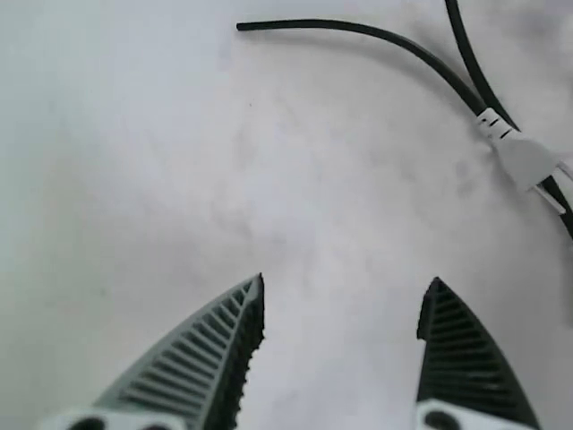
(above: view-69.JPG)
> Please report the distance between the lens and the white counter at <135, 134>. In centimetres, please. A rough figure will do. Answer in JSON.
{"result_cm": 22}
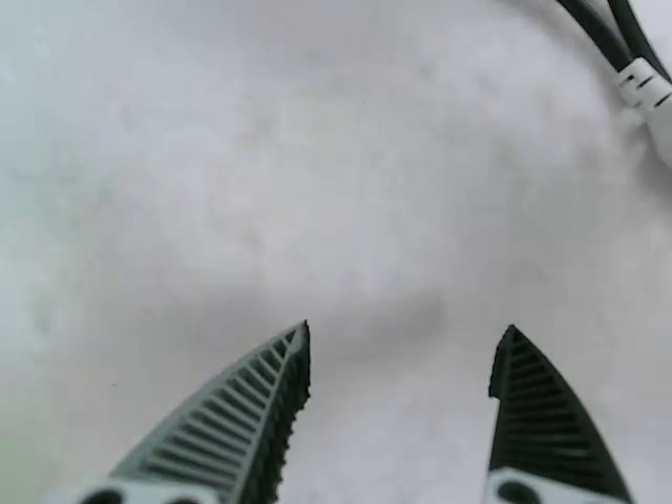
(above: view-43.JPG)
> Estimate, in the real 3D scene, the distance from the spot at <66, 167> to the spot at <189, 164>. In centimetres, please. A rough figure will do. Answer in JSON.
{"result_cm": 5}
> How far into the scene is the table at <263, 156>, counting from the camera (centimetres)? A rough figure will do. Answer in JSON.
{"result_cm": 16}
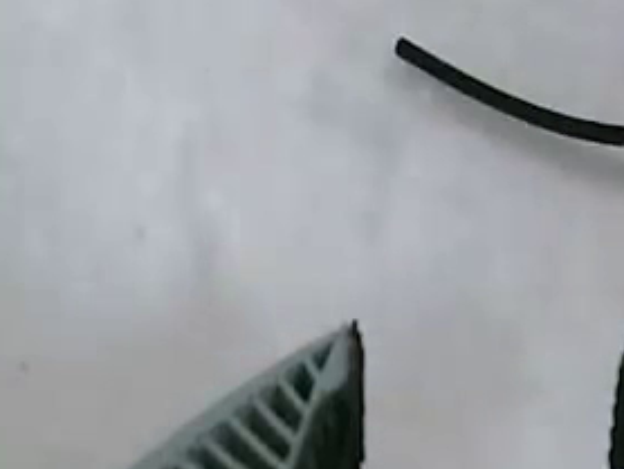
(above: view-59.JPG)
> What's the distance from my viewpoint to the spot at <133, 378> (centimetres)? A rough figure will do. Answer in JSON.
{"result_cm": 18}
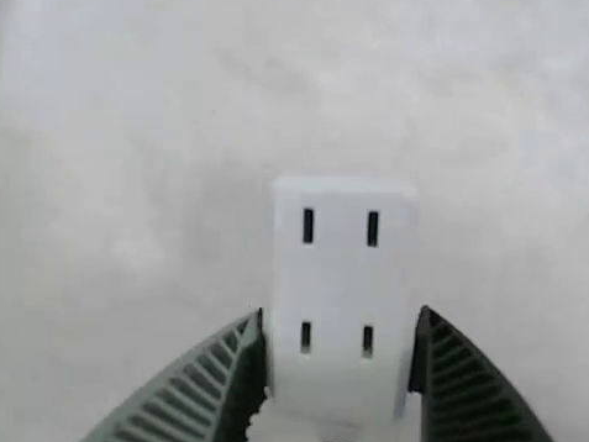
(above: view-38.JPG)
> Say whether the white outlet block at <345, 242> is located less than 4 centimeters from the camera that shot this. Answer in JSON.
{"result": false}
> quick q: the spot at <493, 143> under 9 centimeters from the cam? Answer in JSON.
{"result": false}
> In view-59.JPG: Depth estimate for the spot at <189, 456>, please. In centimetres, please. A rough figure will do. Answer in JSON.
{"result_cm": 10}
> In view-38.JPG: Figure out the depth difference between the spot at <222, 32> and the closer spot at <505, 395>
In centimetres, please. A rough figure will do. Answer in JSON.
{"result_cm": 6}
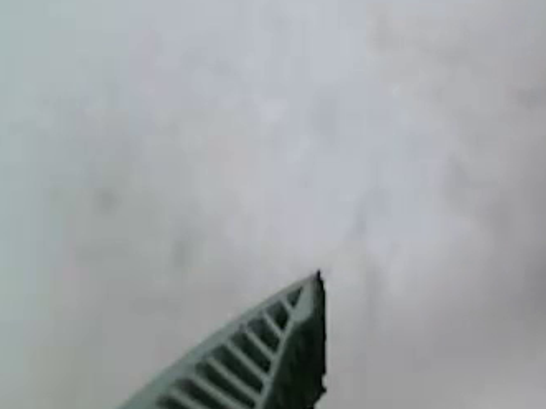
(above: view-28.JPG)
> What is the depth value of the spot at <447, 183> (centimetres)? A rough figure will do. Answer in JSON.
{"result_cm": 18}
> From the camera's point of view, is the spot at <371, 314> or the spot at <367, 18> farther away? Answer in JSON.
{"result": "spot at <367, 18>"}
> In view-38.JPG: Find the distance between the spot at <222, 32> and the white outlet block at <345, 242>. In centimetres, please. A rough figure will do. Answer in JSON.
{"result_cm": 8}
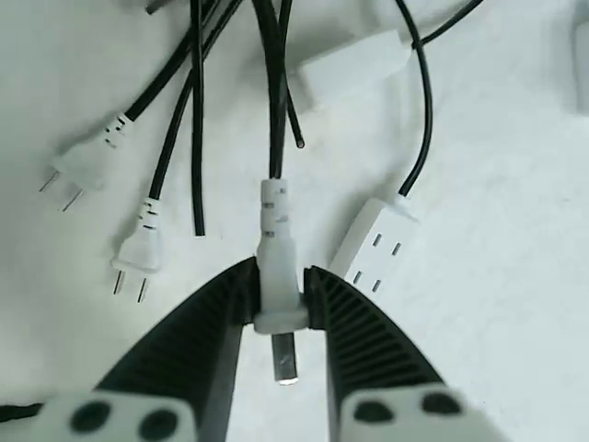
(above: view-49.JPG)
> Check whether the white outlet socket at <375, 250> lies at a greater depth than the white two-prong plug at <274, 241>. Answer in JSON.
{"result": true}
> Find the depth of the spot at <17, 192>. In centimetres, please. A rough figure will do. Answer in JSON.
{"result_cm": 19}
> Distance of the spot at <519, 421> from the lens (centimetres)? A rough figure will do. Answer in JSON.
{"result_cm": 27}
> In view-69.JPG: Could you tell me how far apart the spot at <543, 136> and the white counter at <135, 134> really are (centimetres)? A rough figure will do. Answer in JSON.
{"result_cm": 20}
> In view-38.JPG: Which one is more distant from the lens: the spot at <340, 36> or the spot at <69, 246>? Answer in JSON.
{"result": "spot at <69, 246>"}
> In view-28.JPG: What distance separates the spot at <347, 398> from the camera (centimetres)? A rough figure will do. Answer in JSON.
{"result_cm": 17}
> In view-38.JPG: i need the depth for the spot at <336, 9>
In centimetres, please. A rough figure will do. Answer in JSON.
{"result_cm": 15}
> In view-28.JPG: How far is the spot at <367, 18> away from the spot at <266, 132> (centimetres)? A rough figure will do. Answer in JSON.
{"result_cm": 4}
